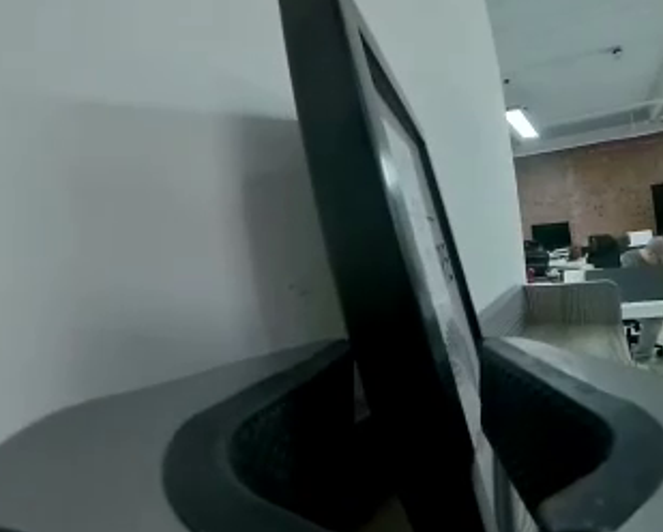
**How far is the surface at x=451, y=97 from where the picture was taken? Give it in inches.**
12.1

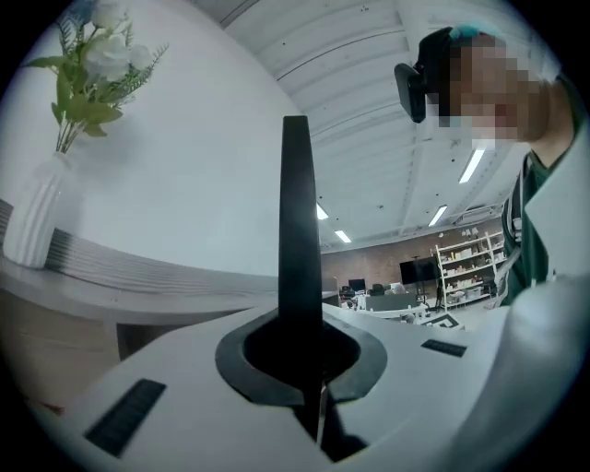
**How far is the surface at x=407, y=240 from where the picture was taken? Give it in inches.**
174.4

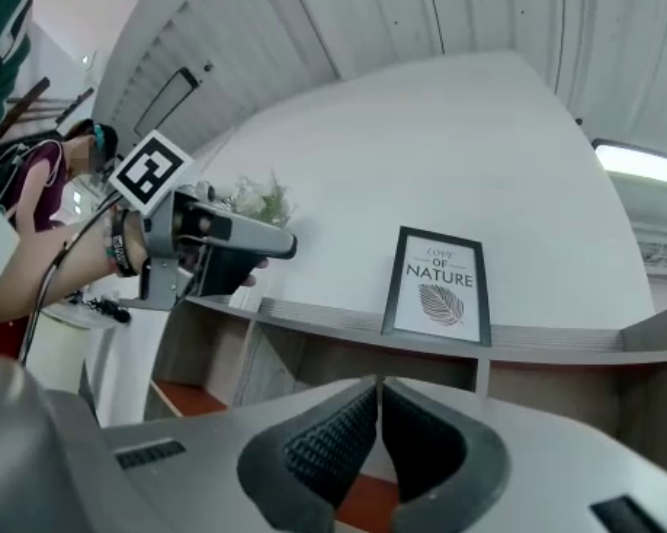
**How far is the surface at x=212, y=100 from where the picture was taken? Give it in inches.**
66.3

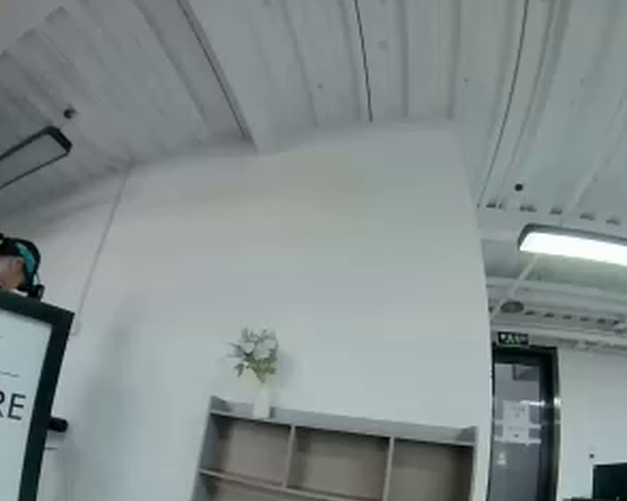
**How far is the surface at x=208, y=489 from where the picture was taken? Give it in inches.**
35.5

